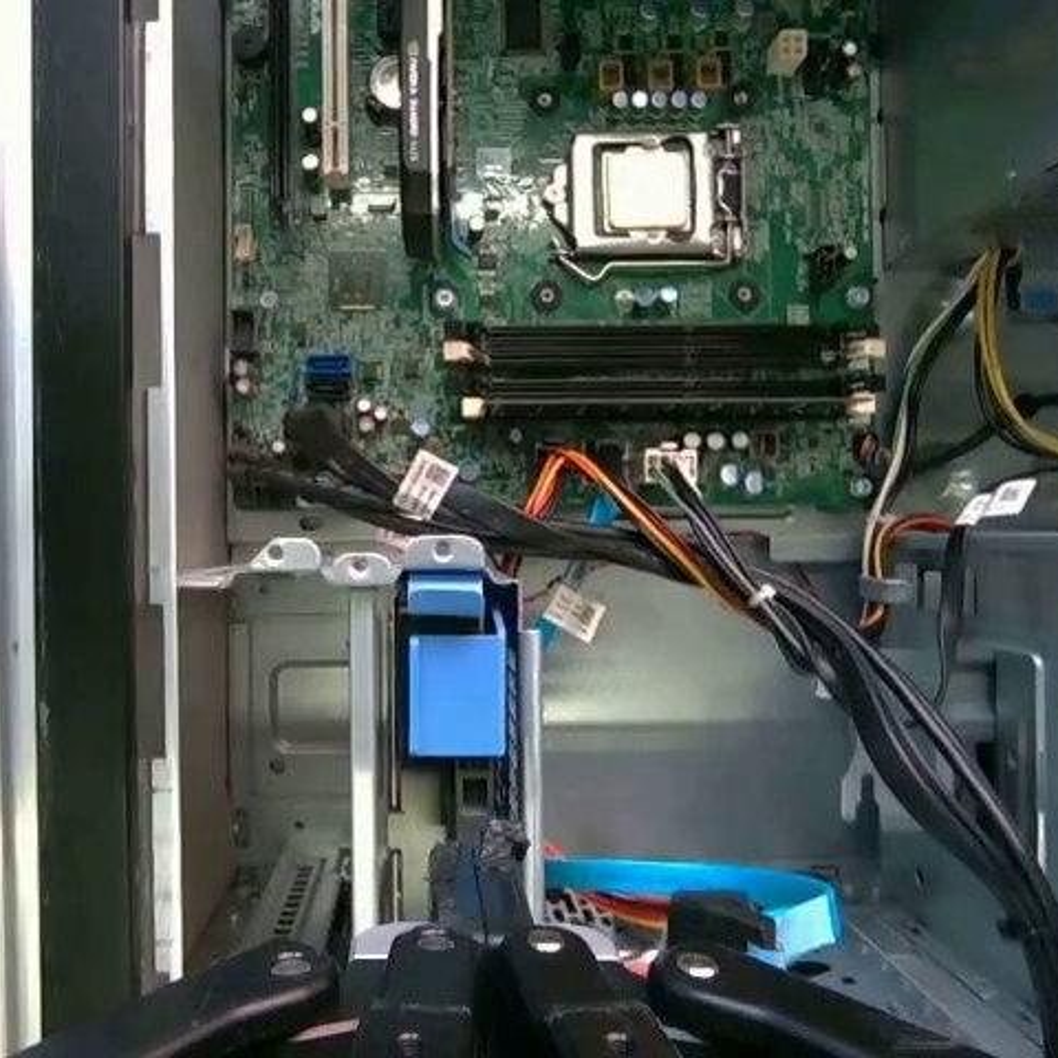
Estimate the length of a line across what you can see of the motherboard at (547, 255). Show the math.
Actual size ≈ 24.4 cm
Edges: (232, 255), (873, 255)
Size in pixels = 873 - 232 = 641 px
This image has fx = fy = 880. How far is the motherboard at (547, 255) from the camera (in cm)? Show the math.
Distance from the camera = focal length · actual size / size in pixels = 880 · 24.4 / 641 = 33.5 cm
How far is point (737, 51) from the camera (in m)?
0.330
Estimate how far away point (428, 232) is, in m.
0.279
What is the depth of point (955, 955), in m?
0.286
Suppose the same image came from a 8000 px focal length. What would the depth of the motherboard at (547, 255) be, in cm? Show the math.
Distance from the camera = focal length · actual size / size in pixels = 8000 · 24.4 / 641 = 304.5 cm
